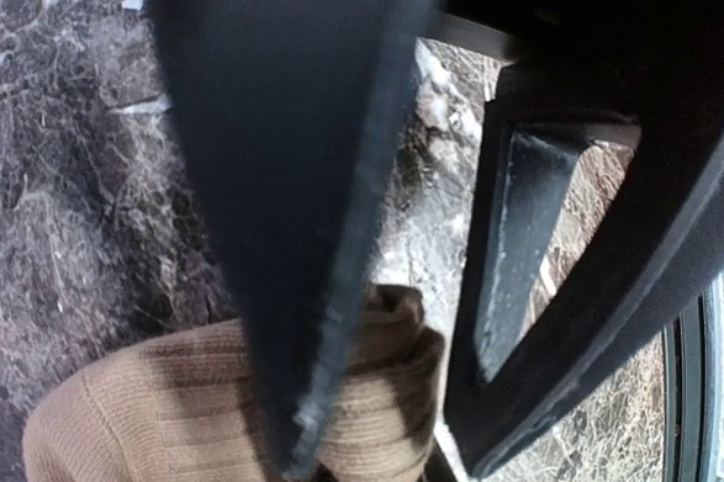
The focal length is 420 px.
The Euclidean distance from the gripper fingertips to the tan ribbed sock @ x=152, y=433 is 5.4 centimeters.
